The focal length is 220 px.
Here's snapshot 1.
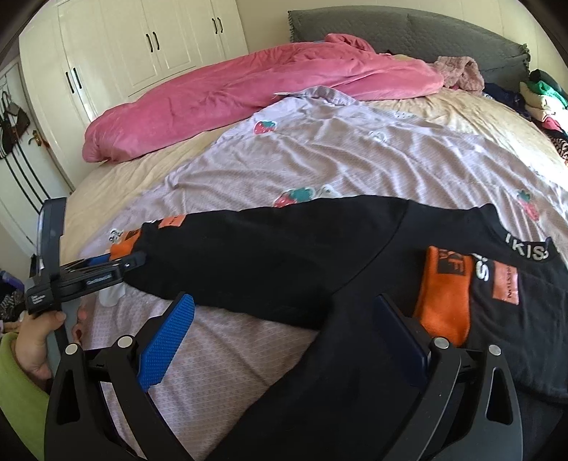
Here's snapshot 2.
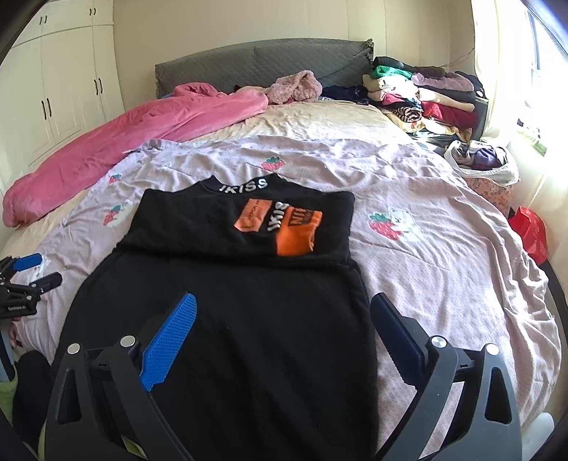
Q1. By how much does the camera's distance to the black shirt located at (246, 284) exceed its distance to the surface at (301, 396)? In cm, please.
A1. About 9.6 cm.

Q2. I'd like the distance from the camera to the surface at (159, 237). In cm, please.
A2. About 30.0 cm.

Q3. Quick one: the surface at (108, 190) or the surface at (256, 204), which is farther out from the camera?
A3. The surface at (108, 190).

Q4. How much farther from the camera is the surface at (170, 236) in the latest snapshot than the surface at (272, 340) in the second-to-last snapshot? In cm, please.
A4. 14.1 cm.

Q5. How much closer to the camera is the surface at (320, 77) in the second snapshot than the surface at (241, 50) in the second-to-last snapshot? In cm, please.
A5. 36.2 cm.

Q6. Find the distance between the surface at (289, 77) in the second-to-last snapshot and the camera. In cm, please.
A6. About 58.7 cm.

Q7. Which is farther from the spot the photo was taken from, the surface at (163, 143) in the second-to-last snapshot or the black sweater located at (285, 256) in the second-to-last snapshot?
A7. The surface at (163, 143) in the second-to-last snapshot.

